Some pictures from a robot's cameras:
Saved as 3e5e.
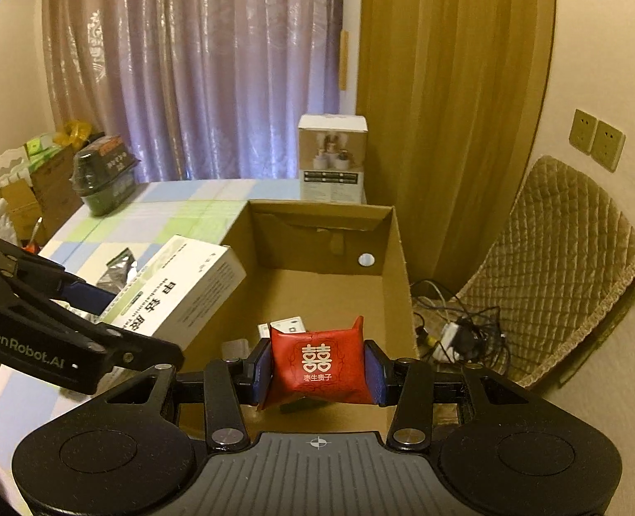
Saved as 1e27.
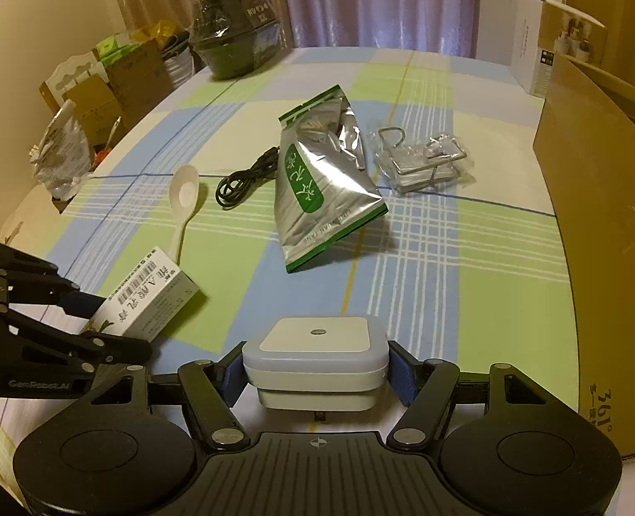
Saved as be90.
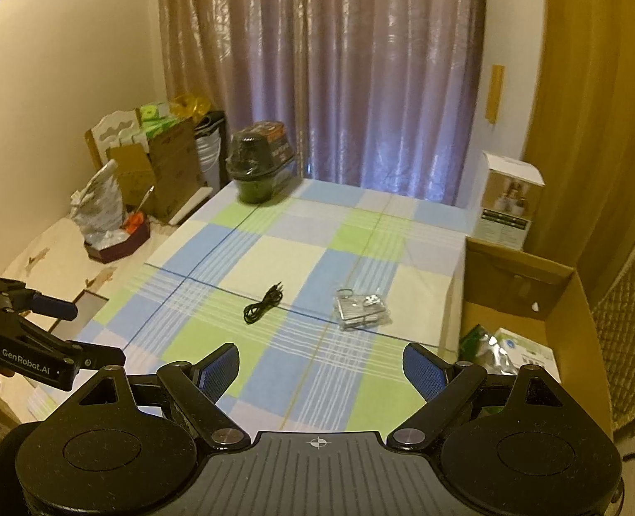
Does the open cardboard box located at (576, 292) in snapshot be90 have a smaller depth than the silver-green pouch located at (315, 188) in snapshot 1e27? Nope.
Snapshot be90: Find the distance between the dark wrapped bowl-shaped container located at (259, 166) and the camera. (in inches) 26.7
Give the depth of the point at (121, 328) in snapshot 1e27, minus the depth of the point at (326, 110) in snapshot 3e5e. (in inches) -49.2
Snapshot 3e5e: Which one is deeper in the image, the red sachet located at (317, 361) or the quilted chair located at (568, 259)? quilted chair
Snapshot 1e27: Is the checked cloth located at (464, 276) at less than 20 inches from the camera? Yep.
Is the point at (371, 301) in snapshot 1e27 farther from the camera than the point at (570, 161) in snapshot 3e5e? Nope.
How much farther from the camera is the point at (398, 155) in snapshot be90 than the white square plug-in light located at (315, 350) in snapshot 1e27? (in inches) 56.7
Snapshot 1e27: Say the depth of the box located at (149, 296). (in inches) 7.0
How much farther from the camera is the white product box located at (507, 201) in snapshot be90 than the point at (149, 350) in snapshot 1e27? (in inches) 14.8
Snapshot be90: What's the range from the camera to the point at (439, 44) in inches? 44.0
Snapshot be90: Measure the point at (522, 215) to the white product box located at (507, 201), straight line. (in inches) 1.9
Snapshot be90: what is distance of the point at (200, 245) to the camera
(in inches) 24.8
